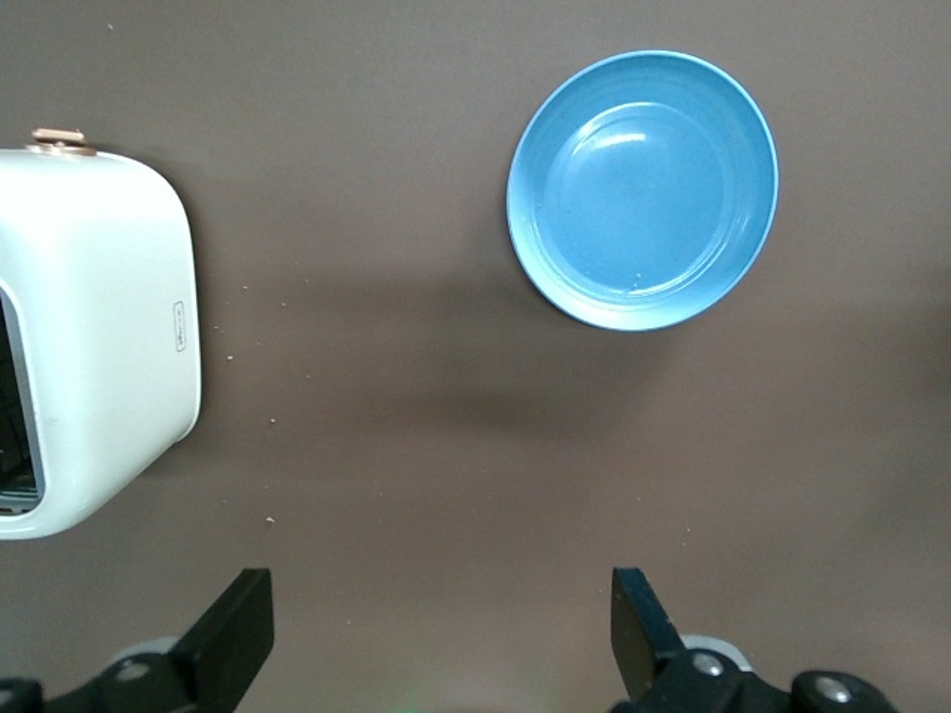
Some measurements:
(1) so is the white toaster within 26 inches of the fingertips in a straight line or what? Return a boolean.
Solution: True
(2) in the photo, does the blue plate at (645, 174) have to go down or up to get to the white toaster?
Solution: Down.
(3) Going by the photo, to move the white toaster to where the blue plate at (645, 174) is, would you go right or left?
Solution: Right.
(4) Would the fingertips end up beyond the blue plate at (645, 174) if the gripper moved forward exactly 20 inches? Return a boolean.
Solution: True
